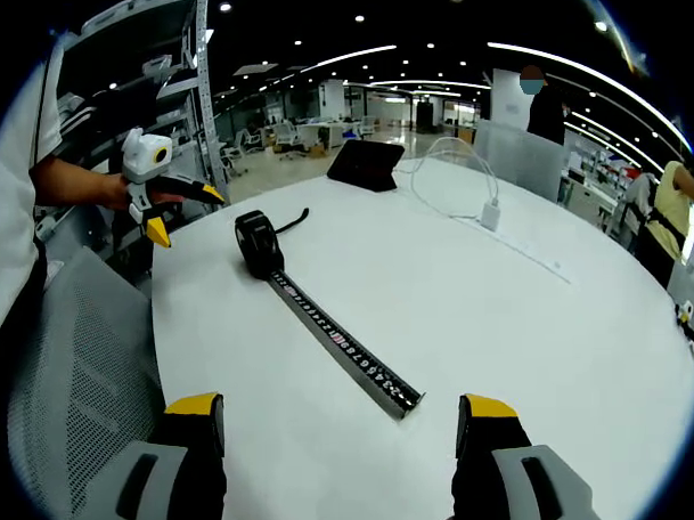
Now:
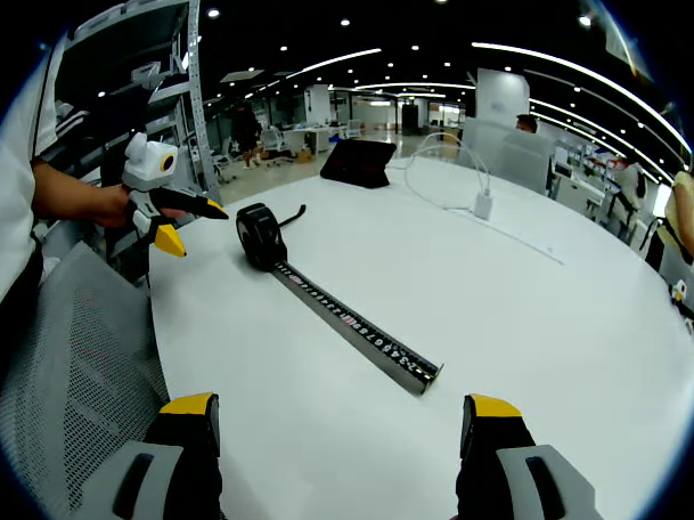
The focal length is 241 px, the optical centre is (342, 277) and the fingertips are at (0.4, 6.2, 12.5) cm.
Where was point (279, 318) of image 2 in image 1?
[271, 330]
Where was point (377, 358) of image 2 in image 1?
[362, 380]
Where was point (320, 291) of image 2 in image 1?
[313, 305]
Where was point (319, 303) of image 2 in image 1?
[310, 318]
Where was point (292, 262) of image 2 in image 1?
[288, 272]
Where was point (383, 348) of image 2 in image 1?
[368, 370]
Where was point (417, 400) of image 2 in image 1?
[397, 426]
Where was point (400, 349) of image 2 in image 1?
[385, 372]
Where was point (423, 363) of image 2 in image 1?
[406, 388]
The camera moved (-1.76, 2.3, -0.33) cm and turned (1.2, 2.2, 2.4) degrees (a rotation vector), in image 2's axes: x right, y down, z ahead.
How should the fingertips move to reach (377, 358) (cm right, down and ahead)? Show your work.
In image 1: (362, 380)
Lens distortion: too large to triangulate
Depth by eye ≈ 20.3 cm
Right of the camera ≈ 3.1 cm
Down from the camera ≈ 7.2 cm
Offset = (right, down, depth) - fingertips = (3.1, 7.2, 20.3) - (0.4, 6.2, 12.5) = (2.7, 1.0, 7.8) cm
Between the fingers? no
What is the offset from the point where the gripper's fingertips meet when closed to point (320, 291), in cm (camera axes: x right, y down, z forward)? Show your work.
In image 1: (313, 305)
Lens distortion: small
Corrected for the turn = (313, 305) rotated by (-1.2, -2.2, -2.4) degrees = (305, 312)
Shift in y = 312 - 291 = 21 px
Pixels from centre = 312 - 277 = 35 px
Depth = (focal length · move down - pixels from centre · move ahead) / shift = (241 · 2.3 - 35 · (-0.33)) / 21 = (554.3 - (-11.55)) / 21 = 565.85 / 21 = 26.9 cm
Right of the camera = (x - centre x) · depth / focal length = (320 - 342) · 26.9 / 241 = -2.5 cm
Down from the camera = (y - centre y) · depth / focal length = (291 - 277) · 26.9 / 241 = 1.6 cm
Offset = (right, down, depth) - fingertips = (-2.5, 1.6, 26.9) - (0.4, 6.2, 12.5) = (-2.9, -4.6, 14.4) cm
Between the fingers? no
